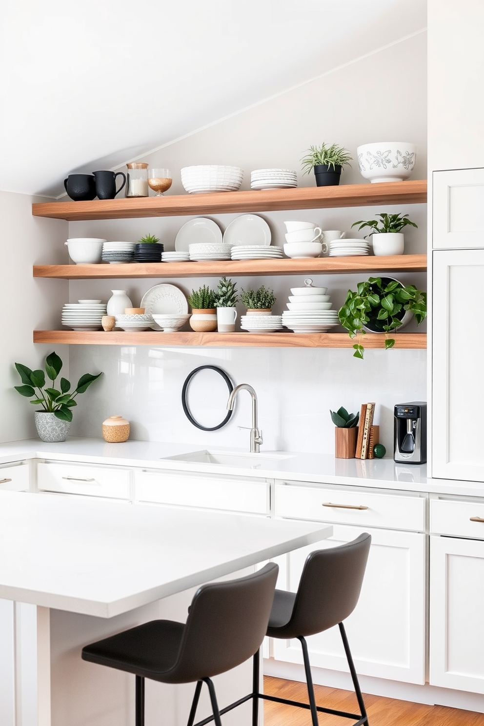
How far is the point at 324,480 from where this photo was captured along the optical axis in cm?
351

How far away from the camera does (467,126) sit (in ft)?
10.7

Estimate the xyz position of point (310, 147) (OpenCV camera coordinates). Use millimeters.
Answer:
(333, -1049, 4109)

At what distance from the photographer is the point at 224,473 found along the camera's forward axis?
12.3 ft

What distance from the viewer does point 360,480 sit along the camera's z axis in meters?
3.43

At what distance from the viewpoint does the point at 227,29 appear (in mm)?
3516

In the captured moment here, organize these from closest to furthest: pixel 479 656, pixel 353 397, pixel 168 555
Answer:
pixel 168 555 → pixel 479 656 → pixel 353 397

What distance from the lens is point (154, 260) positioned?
14.4 ft

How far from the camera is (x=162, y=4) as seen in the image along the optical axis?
3.27m

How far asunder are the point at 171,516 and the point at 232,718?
0.64m

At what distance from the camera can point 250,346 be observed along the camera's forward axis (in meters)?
4.07

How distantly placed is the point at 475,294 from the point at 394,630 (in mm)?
1376

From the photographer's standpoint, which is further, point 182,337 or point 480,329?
point 182,337

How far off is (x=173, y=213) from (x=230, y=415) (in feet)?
3.61

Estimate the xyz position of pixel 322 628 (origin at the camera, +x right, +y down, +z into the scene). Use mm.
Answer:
(214, 707, 2254)

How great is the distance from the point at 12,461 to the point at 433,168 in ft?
7.76

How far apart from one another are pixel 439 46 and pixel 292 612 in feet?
7.45

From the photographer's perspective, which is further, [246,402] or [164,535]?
[246,402]

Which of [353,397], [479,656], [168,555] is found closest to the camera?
[168,555]

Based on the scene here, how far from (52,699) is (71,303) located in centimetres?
318

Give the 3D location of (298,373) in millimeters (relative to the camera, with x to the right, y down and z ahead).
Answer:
(283, 55, 4211)

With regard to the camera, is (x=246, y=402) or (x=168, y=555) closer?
(x=168, y=555)

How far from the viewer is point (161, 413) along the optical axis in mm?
4605
